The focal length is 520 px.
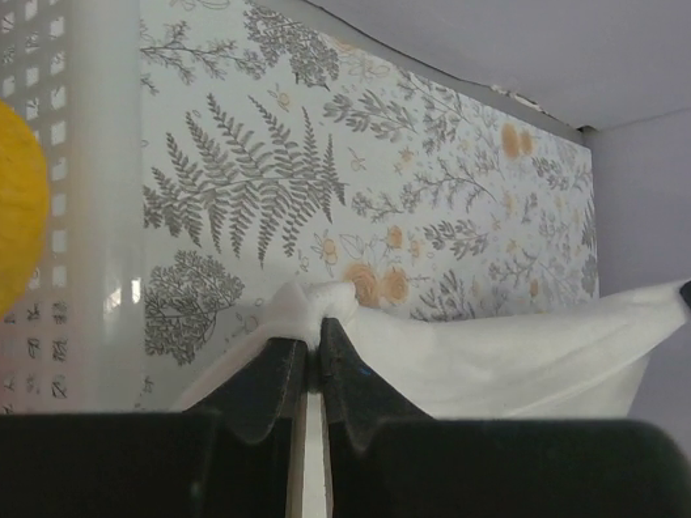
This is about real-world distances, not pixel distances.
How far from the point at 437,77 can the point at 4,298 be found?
0.43 meters

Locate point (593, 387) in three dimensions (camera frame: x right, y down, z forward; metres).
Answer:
(0.185, 0.096, 0.389)

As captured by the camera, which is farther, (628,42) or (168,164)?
(628,42)

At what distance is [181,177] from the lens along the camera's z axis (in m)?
0.27

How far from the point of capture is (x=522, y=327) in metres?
0.33

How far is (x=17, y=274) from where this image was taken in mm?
122

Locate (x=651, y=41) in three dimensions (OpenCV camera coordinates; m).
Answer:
(0.279, -0.199, 0.482)

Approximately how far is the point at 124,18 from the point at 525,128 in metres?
0.52

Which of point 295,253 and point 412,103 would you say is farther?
point 412,103

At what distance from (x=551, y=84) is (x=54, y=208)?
22.20 inches

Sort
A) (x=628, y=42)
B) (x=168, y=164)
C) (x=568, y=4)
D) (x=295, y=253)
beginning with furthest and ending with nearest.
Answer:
1. (x=628, y=42)
2. (x=568, y=4)
3. (x=295, y=253)
4. (x=168, y=164)

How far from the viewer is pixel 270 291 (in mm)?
309

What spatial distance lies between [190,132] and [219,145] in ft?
0.06

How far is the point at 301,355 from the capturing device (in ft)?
0.39

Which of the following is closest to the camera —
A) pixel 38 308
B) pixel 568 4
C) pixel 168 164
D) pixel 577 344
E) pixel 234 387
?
pixel 234 387

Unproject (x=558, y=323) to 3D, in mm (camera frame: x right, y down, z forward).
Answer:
(146, 45, 359)

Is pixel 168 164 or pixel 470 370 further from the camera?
pixel 470 370

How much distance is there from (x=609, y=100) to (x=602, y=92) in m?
0.04

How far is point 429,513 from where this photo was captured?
3.4cm

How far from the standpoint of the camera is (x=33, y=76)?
0.484 feet

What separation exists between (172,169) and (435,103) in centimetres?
27.0

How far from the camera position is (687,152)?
2.291 feet

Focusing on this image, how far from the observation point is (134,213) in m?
0.14
